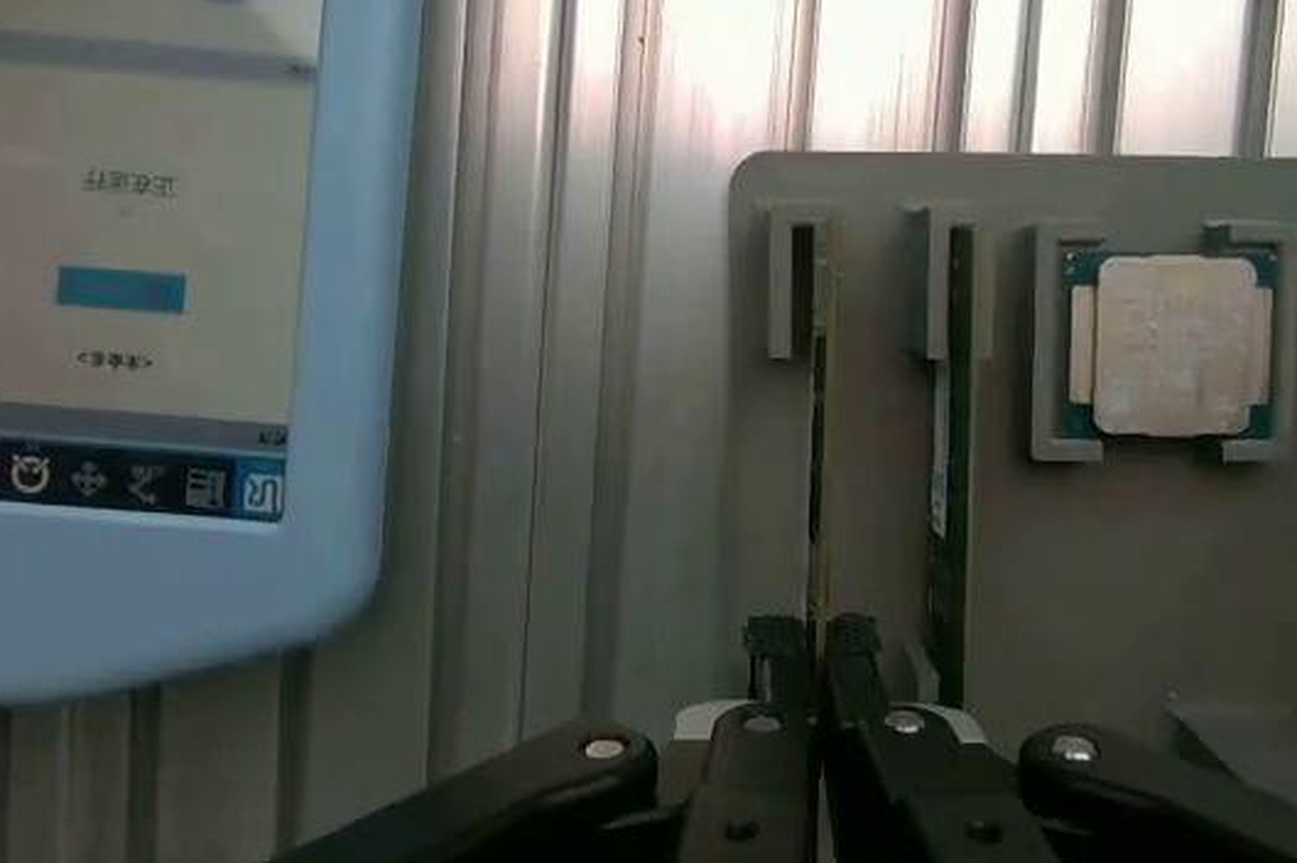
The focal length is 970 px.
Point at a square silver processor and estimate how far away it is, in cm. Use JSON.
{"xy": [1170, 332], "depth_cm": 23.1}
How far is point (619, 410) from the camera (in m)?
0.250
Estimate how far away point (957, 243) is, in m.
0.222
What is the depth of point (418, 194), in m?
0.246
